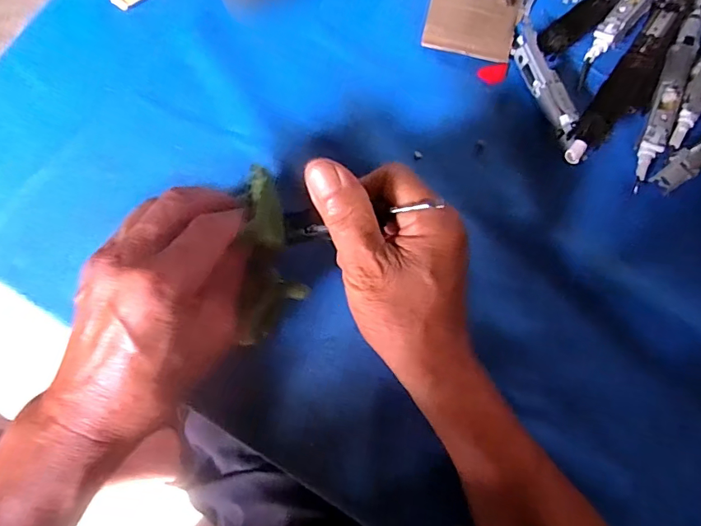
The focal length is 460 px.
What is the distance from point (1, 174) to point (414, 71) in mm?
305

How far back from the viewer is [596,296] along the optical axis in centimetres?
29.2

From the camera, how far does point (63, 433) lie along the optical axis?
0.232 metres

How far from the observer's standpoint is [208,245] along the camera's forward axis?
0.249m

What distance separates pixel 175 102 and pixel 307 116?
0.322ft

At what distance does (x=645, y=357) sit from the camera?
28.6cm

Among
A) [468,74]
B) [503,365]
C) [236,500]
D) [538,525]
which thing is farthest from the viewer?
[236,500]

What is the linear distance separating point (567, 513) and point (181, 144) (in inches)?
13.24

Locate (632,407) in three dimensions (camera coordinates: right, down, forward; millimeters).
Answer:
(181, 93, 284)

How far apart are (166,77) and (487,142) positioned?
24.3 centimetres

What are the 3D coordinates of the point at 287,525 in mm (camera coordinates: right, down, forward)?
(-53, 223, 397)

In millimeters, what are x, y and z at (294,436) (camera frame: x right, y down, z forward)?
(-34, 109, 293)

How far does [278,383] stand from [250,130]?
0.594 feet

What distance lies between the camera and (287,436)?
11.55 inches

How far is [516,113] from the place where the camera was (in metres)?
0.339

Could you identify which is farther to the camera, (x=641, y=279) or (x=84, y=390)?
(x=641, y=279)

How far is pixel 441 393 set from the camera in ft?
0.775

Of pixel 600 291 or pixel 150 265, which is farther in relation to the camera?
pixel 600 291

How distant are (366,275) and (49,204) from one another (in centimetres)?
24.4

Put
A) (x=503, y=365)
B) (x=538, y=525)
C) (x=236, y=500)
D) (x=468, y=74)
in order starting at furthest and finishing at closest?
1. (x=236, y=500)
2. (x=468, y=74)
3. (x=503, y=365)
4. (x=538, y=525)

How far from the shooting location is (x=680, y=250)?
296 millimetres

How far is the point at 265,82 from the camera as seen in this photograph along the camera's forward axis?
354 millimetres

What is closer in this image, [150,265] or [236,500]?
[150,265]
